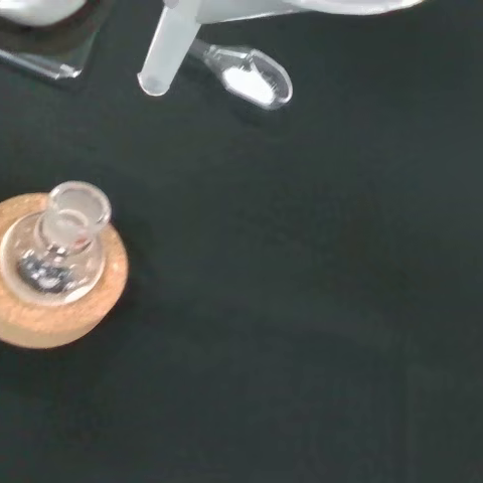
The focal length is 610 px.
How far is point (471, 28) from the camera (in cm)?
69.0
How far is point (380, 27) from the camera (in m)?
0.60
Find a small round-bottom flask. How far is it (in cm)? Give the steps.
Pixel: (49, 256)
Edges: (29, 214), (96, 281)
Size in the image = sqrt((96 - 29)^2 + (281 - 214)^2) = 95 px
Physical size ≈ 4.7 cm
Depth = focal length * physical size / size in the image = 610 * 4.7 / 95 = 30.2 cm
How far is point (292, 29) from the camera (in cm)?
53.6
